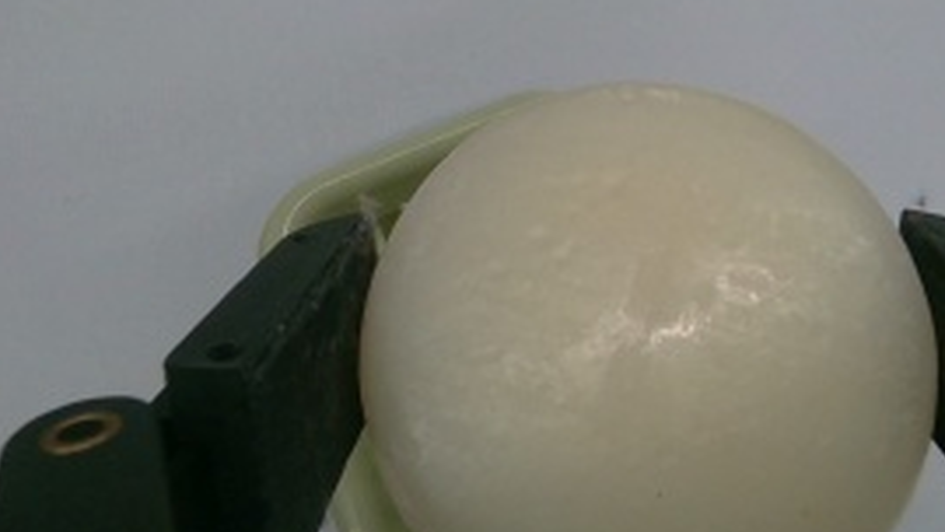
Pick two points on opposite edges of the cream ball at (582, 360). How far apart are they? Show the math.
Real span ≈ 6.1 cm
Opposite edges: (362, 360), (932, 360)
Span in pixels = 932 - 362 = 570 px
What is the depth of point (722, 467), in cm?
7.1
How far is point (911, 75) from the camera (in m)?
0.215
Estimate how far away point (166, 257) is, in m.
0.194
